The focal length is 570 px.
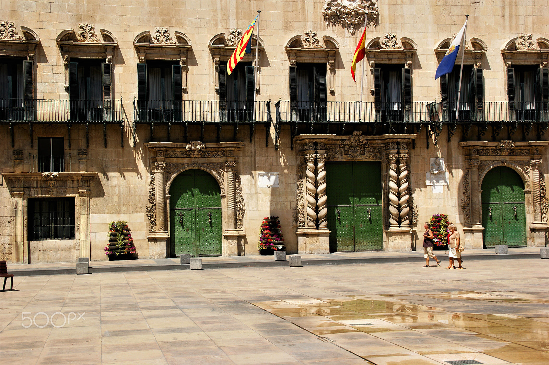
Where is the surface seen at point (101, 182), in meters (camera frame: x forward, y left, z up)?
(25.64, 7.74, 0.02)

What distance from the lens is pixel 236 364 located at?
7691 millimetres

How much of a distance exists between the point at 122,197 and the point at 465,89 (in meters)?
17.8

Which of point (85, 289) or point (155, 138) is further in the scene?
point (155, 138)

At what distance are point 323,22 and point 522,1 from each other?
10.6 metres

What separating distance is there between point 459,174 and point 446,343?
21.3 meters

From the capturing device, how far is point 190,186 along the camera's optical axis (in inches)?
1055

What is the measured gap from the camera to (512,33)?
1158 inches

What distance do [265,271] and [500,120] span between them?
1568 centimetres

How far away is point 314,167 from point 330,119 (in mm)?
2498

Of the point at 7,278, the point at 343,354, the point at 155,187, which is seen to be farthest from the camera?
the point at 155,187

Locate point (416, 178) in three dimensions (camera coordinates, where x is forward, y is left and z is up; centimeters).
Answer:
(2841, -700, 22)

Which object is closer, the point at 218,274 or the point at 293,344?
the point at 293,344

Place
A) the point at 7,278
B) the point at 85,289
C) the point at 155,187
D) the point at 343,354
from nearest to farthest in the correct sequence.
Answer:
the point at 343,354 < the point at 85,289 < the point at 7,278 < the point at 155,187

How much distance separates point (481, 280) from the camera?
16.3 m

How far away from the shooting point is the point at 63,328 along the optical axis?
10258mm

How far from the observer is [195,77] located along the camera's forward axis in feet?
87.8

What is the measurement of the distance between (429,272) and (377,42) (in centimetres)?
1361

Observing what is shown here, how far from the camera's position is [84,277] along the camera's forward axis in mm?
19203

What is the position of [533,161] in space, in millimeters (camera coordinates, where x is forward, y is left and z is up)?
(28953, -13029, 1055)

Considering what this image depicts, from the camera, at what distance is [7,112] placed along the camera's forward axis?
24953mm

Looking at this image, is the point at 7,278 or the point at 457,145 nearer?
the point at 7,278

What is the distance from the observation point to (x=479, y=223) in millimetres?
28453
